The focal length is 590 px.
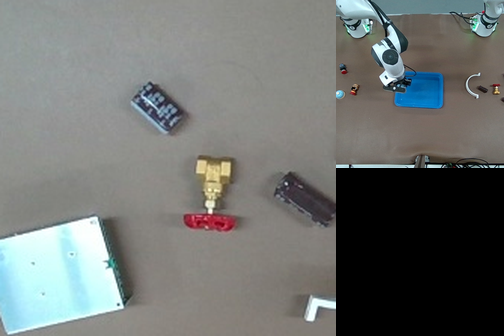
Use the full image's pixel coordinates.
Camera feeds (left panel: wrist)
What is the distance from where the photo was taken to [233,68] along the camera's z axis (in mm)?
594

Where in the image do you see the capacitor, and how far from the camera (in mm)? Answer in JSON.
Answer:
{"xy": [306, 199], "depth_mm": 570}

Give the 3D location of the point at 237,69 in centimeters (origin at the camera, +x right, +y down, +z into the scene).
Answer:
(7.0, -9.7, 59.3)

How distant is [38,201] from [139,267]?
0.13m

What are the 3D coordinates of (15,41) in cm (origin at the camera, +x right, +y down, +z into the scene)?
(-15.1, -12.5, 62.3)

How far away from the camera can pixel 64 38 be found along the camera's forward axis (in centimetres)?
61.5

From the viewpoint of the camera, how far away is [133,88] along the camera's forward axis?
61.0cm

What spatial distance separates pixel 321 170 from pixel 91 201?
242mm

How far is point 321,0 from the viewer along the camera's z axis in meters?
0.58

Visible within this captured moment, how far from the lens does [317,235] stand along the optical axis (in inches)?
23.42

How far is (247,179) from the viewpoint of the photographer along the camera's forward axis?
0.60 m

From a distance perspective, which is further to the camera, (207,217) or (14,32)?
(14,32)

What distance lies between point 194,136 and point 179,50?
0.282ft

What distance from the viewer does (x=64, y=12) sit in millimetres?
613

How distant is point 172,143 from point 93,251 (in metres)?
0.13

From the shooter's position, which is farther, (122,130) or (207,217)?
(122,130)

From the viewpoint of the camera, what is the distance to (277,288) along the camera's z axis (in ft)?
1.99
